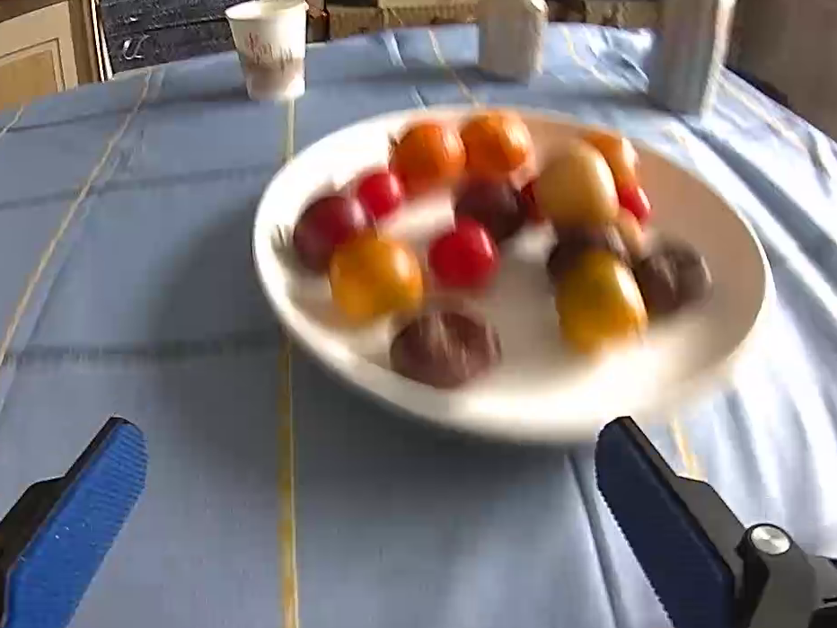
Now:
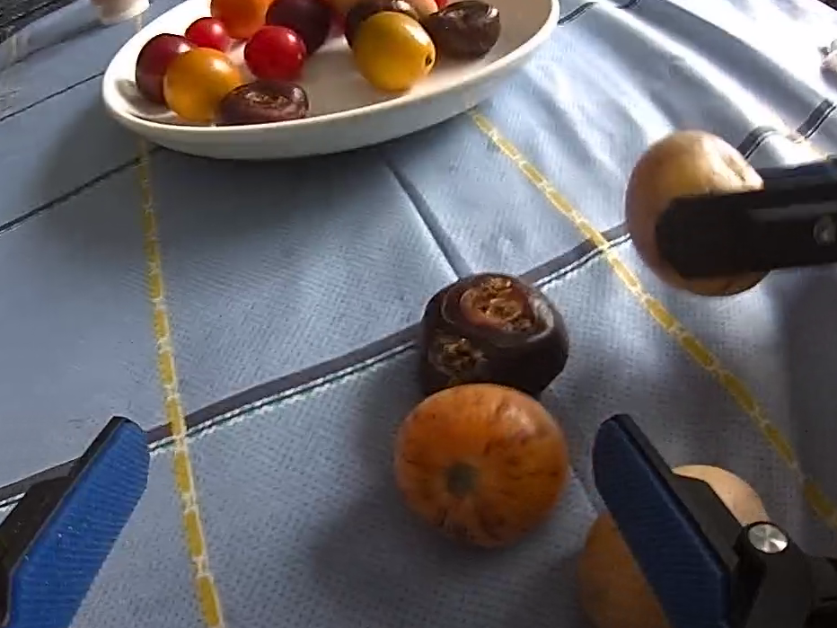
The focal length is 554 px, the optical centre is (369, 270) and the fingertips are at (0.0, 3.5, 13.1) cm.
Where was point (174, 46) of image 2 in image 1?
[349, 214]
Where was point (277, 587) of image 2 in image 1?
out of view
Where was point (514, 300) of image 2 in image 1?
out of view
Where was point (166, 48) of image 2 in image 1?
[341, 219]
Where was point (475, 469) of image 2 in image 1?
out of view
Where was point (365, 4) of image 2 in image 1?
[576, 228]
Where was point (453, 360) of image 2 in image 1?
out of view
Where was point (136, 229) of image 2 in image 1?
[269, 447]
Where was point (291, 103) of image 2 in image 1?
[483, 357]
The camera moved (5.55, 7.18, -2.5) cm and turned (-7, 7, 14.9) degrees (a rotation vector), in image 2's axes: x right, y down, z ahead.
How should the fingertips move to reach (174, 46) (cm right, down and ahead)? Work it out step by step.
Same point in image 1: (349, 214)
Lens distortion: too large to triangulate
Depth ≈ 26.6 cm
Right of the camera ≈ -10.4 cm
Down from the camera ≈ -12.0 cm
Offset = (right, down, depth) - fingertips = (-10.4, -12.0, 26.6) - (0.0, 3.5, 13.1) = (-10.4, -15.5, 13.5) cm
Between the fingers? no
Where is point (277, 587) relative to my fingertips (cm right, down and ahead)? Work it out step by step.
Same point in image 1: out of view, so can't triangulate
Depth ≈ 12.5 cm
Right of the camera ≈ -2.4 cm
Down from the camera ≈ 8.2 cm
Offset = (right, down, depth) - fingertips = (-2.4, 8.2, 12.5) - (0.0, 3.5, 13.1) = (-2.4, 4.7, -0.6) cm
Between the fingers? no
